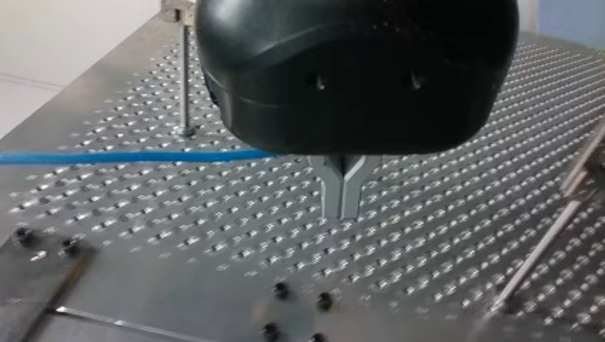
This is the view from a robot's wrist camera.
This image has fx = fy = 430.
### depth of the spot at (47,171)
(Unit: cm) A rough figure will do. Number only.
34

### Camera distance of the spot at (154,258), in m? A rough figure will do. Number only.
0.30

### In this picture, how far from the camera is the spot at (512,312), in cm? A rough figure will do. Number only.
31

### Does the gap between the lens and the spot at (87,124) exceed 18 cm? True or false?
true

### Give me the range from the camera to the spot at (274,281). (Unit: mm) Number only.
297

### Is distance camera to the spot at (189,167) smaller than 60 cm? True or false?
true

